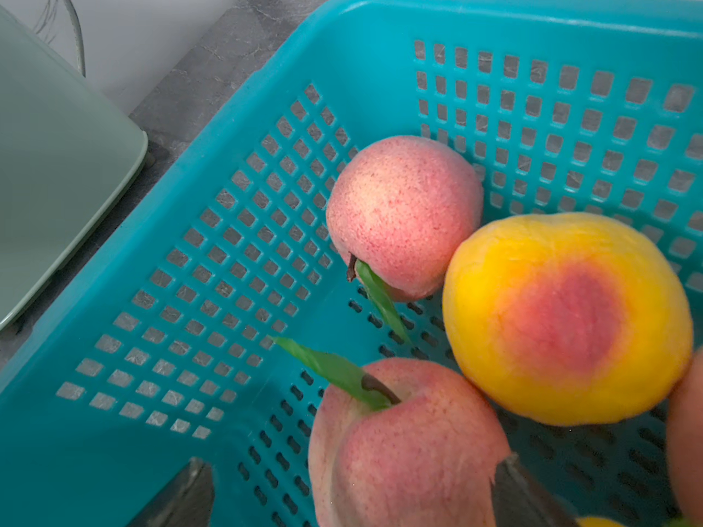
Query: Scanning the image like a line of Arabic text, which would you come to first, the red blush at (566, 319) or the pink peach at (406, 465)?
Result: the red blush
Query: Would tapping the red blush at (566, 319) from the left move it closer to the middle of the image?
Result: no
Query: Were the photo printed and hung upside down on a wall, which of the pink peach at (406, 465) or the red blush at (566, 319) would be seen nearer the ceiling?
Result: the pink peach
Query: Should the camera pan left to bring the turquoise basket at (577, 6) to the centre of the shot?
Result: no
